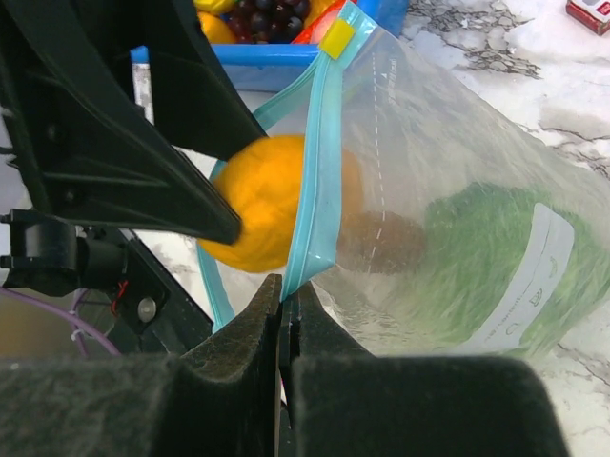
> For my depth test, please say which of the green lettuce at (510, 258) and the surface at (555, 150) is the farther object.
The surface at (555, 150).
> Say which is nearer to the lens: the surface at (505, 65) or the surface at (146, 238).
The surface at (505, 65).
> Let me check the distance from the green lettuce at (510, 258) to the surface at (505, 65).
25.4 centimetres.
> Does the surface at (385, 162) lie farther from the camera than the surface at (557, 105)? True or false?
False.
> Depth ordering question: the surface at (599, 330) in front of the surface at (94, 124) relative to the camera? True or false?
False.
